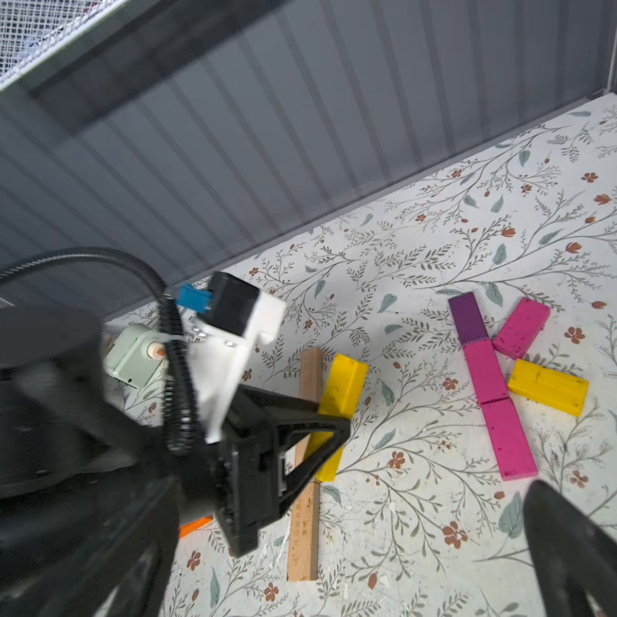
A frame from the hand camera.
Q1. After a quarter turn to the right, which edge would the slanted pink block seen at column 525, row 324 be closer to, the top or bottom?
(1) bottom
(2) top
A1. (1) bottom

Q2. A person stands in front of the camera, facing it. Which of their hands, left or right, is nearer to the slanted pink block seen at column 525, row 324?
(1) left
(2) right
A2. (1) left

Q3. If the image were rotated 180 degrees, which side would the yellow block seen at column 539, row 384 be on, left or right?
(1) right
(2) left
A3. (2) left

